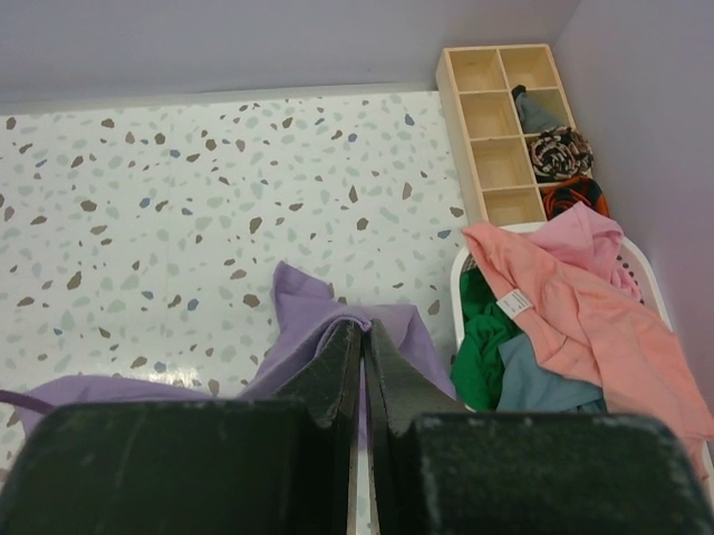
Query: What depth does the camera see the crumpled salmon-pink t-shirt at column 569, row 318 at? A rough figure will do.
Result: 17 inches
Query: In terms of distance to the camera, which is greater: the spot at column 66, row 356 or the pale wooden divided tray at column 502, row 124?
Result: The pale wooden divided tray at column 502, row 124
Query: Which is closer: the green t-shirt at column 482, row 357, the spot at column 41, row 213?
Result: The green t-shirt at column 482, row 357
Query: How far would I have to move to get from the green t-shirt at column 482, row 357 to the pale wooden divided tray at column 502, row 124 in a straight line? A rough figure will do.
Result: 14 inches
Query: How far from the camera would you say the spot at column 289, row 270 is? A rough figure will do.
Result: 22 inches
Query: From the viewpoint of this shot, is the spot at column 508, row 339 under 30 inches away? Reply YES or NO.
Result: YES
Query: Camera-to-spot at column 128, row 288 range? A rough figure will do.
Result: 21 inches
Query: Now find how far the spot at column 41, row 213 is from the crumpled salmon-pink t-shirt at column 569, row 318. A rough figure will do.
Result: 25 inches
